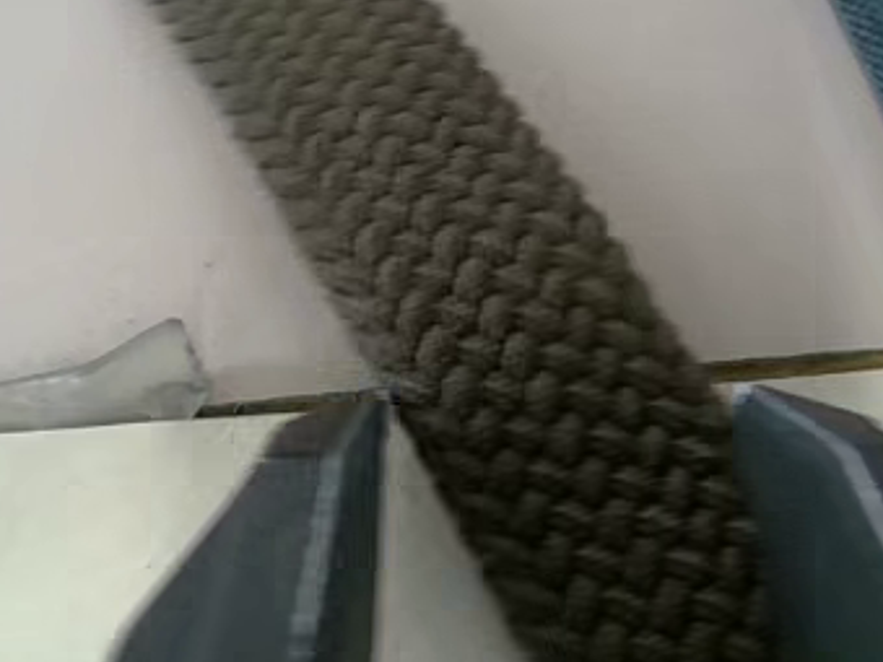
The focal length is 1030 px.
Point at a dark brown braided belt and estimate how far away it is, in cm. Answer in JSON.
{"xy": [567, 424], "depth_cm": 9.6}
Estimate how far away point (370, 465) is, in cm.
8.8
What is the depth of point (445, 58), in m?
0.112
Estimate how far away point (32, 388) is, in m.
0.119
